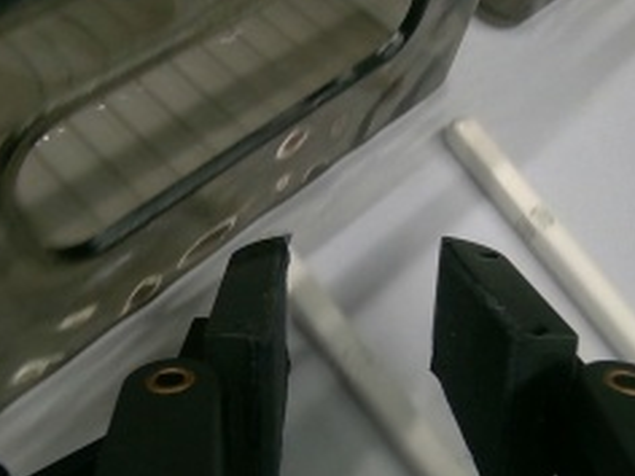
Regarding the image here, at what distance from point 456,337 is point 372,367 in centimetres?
3.7

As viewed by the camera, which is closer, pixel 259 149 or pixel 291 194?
pixel 259 149

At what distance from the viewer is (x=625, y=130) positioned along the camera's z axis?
0.163 metres

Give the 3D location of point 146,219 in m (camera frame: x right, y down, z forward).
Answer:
(-0.028, -0.003, 0.097)

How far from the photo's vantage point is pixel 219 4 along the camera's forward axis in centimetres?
7.3

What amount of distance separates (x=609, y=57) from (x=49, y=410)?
177 millimetres

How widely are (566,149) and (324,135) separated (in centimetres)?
7.2

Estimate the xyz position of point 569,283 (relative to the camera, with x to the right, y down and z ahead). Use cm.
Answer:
(5.9, 1.1, 13.6)

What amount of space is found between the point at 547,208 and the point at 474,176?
0.063 feet

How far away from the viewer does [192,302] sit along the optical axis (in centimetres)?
12.3

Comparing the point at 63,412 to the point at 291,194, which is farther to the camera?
the point at 291,194

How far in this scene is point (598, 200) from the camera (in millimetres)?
149

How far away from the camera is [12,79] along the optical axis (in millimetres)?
58

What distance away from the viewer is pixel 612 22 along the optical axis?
0.185 metres

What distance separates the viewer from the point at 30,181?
129 millimetres

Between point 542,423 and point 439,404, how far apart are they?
4.8 centimetres

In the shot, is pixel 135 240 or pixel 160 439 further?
pixel 135 240

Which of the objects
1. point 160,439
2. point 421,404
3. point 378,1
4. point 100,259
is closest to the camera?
point 160,439

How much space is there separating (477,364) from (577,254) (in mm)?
71

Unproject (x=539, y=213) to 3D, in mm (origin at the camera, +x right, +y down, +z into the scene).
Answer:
(54, -6, 142)

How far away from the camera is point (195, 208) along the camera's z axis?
10.6 cm

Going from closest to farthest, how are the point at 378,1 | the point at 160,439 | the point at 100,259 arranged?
the point at 160,439 → the point at 100,259 → the point at 378,1

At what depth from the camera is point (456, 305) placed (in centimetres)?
8.7
